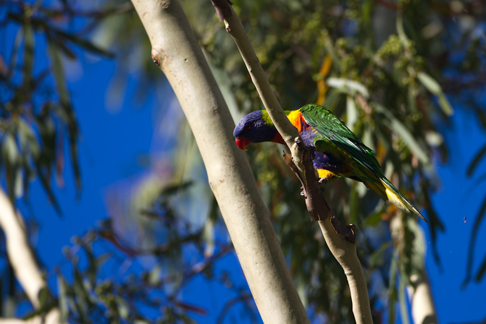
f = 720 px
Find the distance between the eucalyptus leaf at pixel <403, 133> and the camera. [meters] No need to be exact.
About 1.08 meters
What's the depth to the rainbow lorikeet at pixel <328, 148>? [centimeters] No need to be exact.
About 87 centimeters
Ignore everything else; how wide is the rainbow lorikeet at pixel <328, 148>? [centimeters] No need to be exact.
About 7 centimeters
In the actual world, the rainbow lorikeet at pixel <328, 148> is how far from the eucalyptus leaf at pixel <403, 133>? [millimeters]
About 255 millimeters
